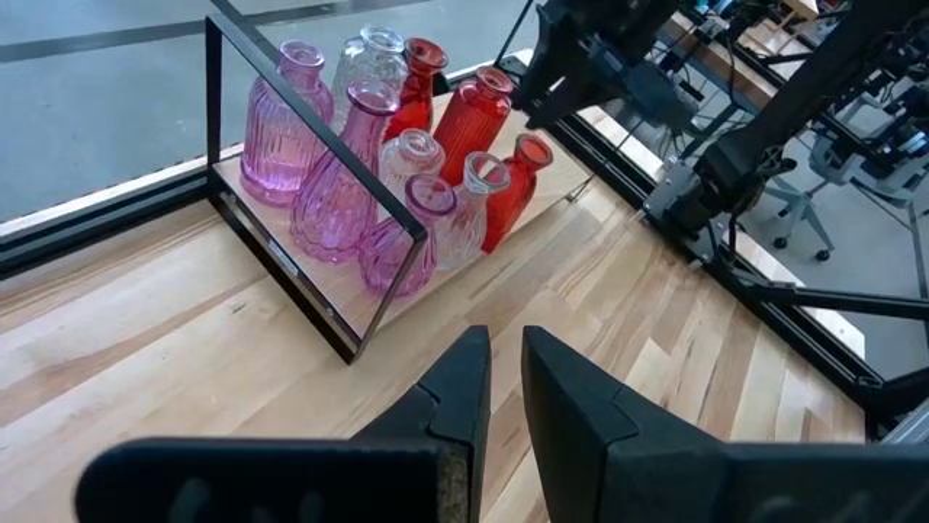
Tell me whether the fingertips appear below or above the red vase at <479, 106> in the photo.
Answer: below
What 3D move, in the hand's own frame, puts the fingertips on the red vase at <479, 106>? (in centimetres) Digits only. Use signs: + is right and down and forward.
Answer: +0, -5, +33
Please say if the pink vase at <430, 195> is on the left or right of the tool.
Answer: left
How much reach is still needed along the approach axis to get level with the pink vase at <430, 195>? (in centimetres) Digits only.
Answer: 22
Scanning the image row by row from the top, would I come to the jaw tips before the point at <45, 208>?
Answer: no
